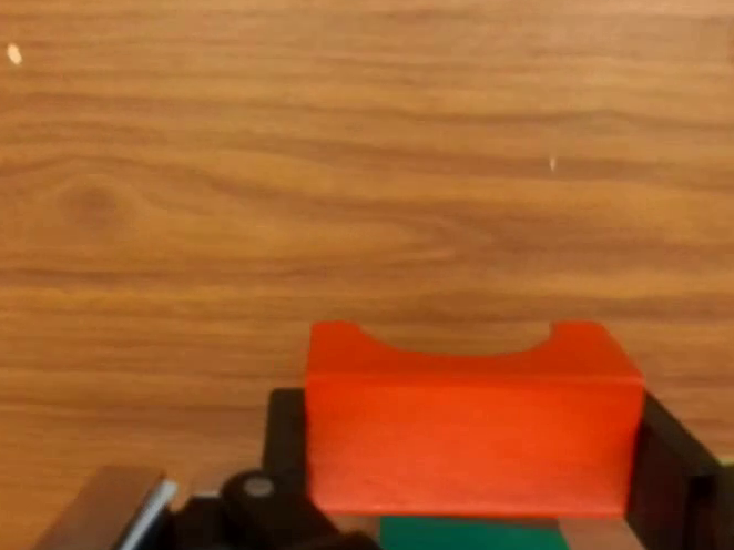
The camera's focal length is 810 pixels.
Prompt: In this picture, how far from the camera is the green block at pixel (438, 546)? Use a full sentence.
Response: In this image, the depth of the green block at pixel (438, 546) is roughly 25cm.

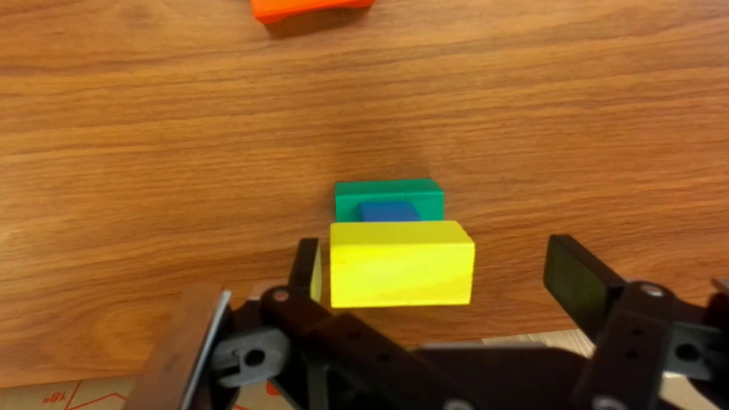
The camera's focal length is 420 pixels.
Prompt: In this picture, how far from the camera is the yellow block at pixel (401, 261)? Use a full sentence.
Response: In this image, the depth of the yellow block at pixel (401, 261) is roughly 17cm.

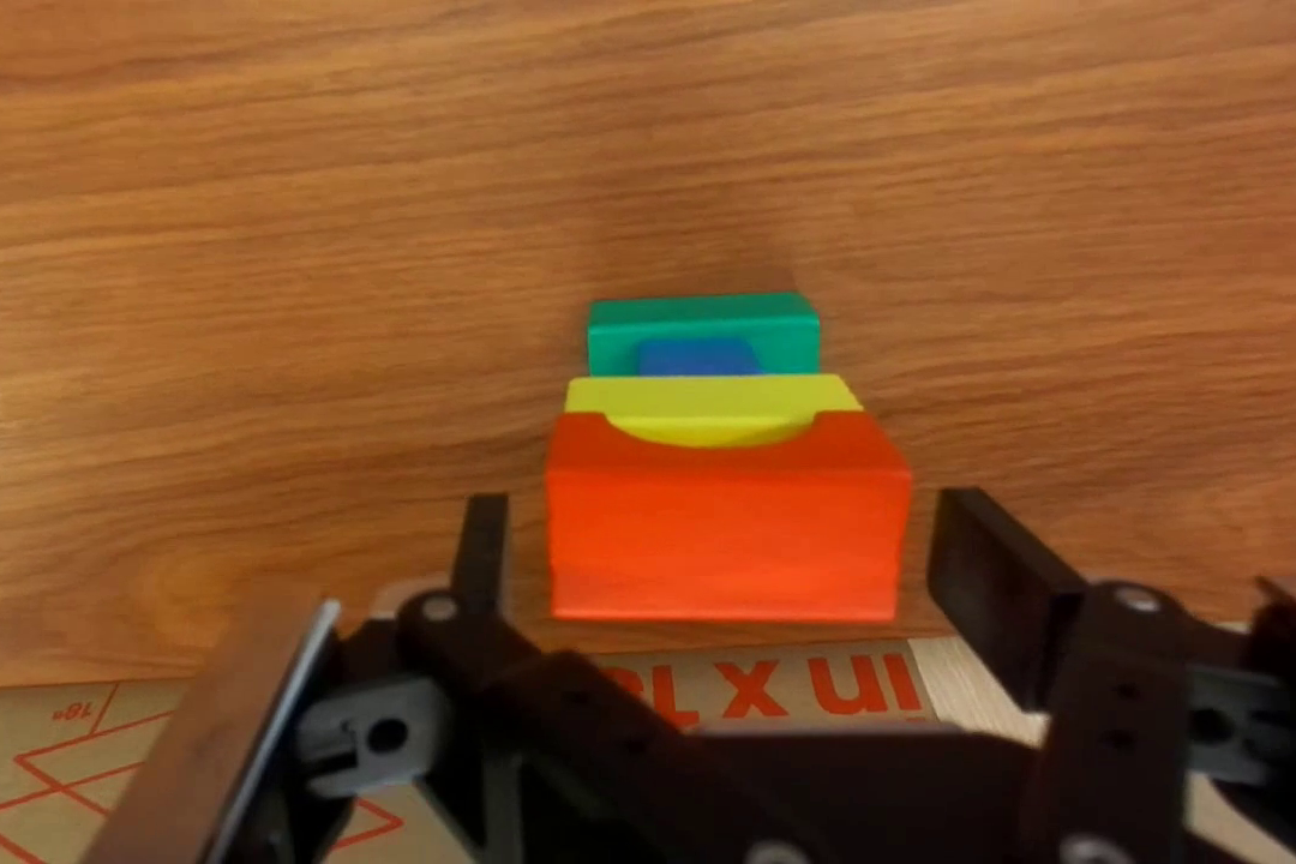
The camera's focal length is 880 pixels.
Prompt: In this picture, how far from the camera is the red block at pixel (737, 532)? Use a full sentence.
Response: In this image, the depth of the red block at pixel (737, 532) is roughly 15cm.

